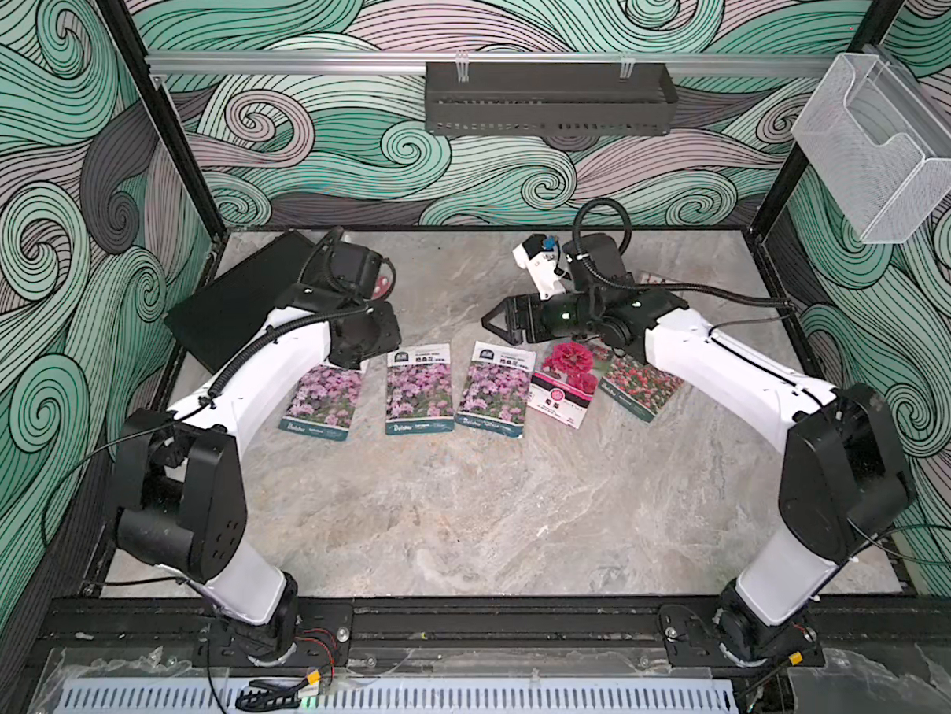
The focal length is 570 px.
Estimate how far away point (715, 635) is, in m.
0.740
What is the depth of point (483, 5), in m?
0.905
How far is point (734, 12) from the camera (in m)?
0.921
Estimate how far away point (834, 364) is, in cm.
103.8
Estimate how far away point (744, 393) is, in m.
0.524
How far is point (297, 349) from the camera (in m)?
0.566
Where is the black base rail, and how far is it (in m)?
(70, 634), 0.755 m
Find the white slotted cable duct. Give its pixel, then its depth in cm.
(135, 699), 71.1 cm
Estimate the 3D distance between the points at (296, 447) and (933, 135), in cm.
104.0
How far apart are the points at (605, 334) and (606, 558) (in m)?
0.370
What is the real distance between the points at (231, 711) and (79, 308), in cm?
57.5
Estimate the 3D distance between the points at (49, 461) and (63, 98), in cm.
49.9
